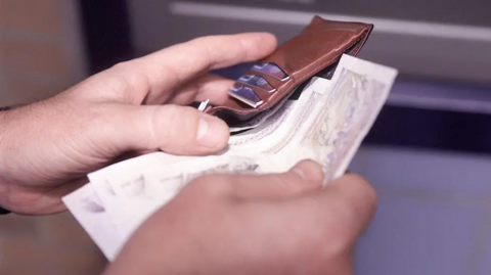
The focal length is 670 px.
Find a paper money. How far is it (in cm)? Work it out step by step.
Location: (248, 150)
Endpoints: (79, 221), (395, 77)
Size in pixels = √((395 − 79)² + (221 − 77)²) = 347 px
Real size ≈ 14.5 cm
Depth = focal length × real size ÷ size in pixels = 670 × 14.5 ÷ 347 = 28.0 cm
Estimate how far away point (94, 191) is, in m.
0.275
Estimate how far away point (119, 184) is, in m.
0.274
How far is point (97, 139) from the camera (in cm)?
29.5
